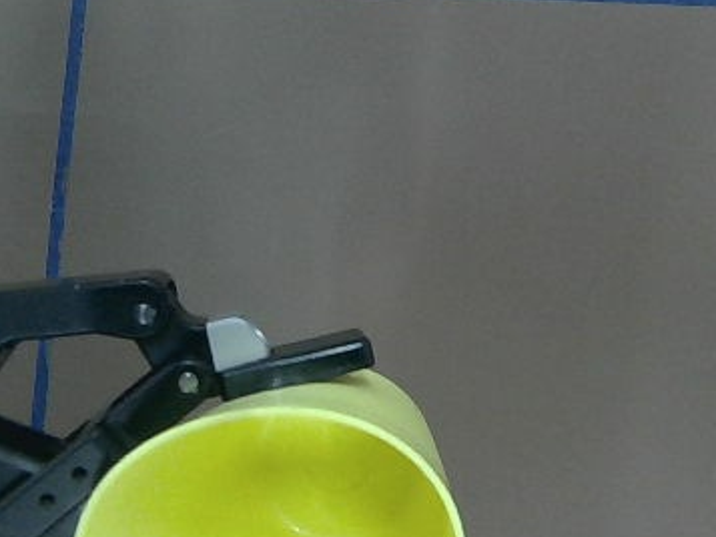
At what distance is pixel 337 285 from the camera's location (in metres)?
0.459

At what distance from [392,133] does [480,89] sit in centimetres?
4.8

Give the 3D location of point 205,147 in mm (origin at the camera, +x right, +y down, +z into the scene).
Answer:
(-79, -63, 484)

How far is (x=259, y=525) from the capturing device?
10.58 inches

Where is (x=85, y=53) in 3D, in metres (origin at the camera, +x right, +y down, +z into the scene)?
(-0.149, -0.118, 0.508)

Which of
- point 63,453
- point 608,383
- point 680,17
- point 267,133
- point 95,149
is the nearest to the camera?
point 63,453

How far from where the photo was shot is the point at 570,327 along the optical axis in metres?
0.414

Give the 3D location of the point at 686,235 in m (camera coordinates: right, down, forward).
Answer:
(0.141, -0.014, 0.391)

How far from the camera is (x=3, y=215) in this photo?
0.542 m

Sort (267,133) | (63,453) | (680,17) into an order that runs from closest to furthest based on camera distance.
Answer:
(63,453)
(680,17)
(267,133)

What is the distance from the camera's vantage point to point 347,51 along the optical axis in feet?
1.471

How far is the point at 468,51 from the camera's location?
1.391 ft

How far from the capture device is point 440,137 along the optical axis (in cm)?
43.3

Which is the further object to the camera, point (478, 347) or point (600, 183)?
point (478, 347)

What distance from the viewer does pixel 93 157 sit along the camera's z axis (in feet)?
1.677

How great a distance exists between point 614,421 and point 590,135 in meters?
0.128

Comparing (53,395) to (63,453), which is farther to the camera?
(53,395)

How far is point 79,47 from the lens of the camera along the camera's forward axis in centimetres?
51.0

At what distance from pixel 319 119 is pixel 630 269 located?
0.167 metres

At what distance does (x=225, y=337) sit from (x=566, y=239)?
223mm

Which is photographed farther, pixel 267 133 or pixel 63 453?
pixel 267 133

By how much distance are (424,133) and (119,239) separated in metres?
0.182

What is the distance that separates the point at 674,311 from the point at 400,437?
0.776ft
